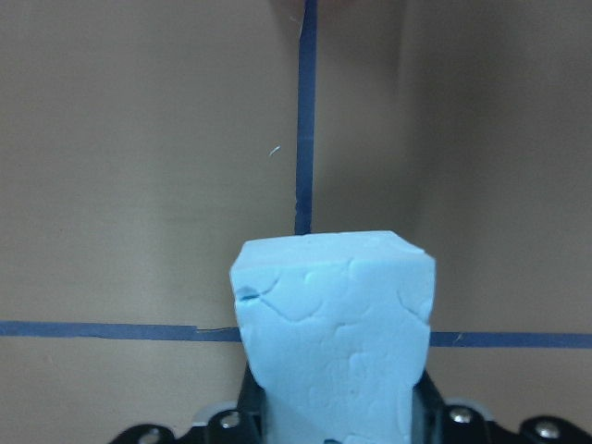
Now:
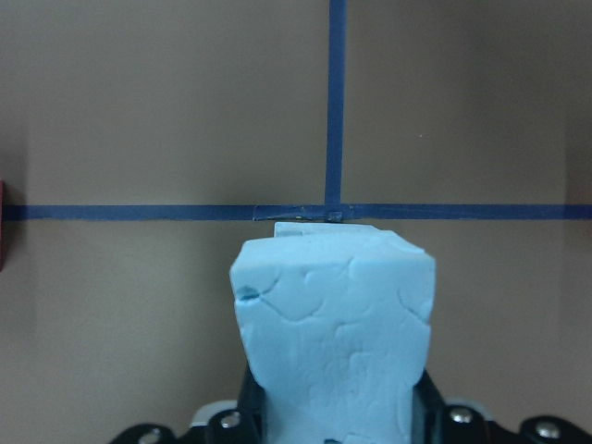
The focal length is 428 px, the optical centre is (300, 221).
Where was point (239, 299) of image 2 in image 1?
moved
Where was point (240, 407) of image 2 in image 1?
on the gripper
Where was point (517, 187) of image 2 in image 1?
out of view
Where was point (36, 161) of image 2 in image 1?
out of view
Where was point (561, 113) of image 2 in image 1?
out of view
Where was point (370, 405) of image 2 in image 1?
moved
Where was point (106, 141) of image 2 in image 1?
out of view
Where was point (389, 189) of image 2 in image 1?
out of view
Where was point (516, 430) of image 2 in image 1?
on the gripper
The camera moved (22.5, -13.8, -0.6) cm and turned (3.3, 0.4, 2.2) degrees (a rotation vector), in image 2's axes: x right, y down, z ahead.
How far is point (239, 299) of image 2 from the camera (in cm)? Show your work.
Match in image 1: it moved, so can't triangulate
Depth: about 13.0 cm
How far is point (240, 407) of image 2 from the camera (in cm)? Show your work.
Match in image 1: it moves with the camera, so can't triangulate
Depth: about 11.8 cm
